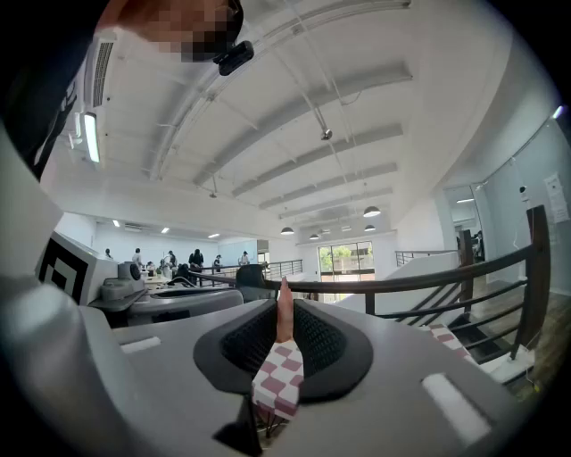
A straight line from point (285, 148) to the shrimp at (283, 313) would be 3.34 m long.
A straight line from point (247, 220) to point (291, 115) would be 3.88 m long.
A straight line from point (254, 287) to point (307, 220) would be 5.46 m long.
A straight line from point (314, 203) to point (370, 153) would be 3.01 m long.
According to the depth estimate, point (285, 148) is 2.81 m from the camera.
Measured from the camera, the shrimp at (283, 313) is 0.10 m away.
